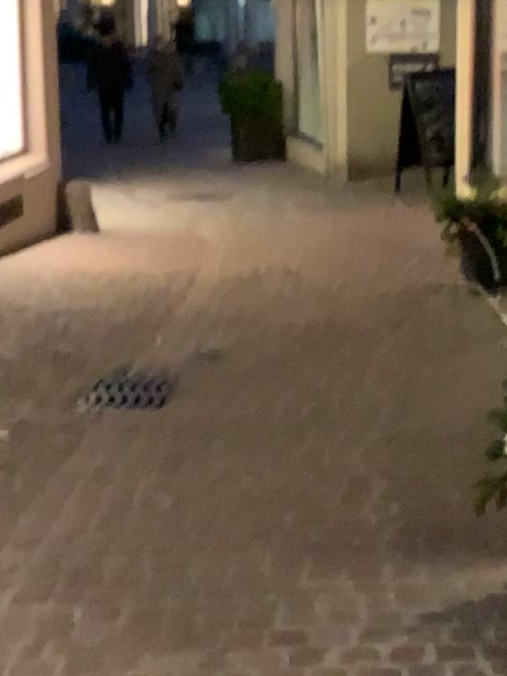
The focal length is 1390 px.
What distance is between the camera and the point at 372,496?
4.43 m

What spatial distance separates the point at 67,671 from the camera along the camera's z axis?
3.23 metres

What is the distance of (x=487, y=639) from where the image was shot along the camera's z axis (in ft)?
10.8

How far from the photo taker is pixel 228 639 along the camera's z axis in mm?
3364
